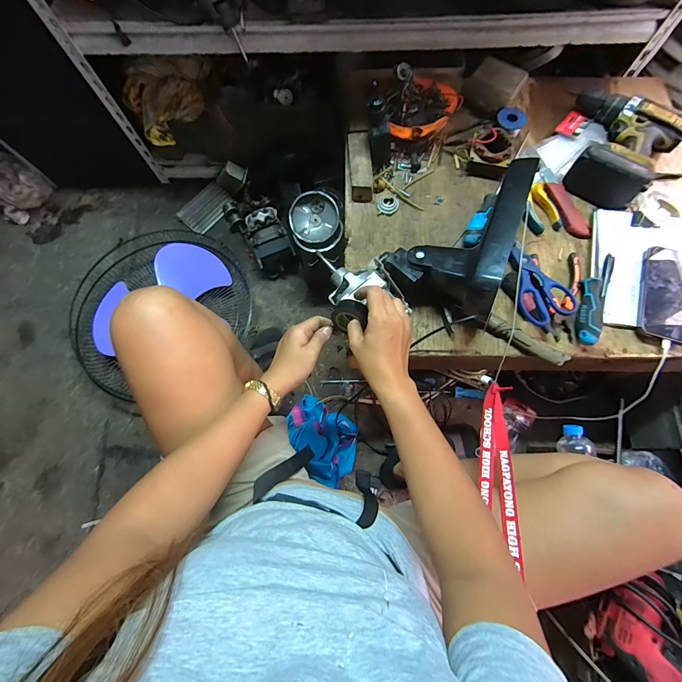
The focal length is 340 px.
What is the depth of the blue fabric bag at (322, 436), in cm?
77.3
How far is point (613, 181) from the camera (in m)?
0.55
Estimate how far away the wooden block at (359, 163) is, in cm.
62.7
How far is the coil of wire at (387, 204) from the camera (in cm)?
62.2
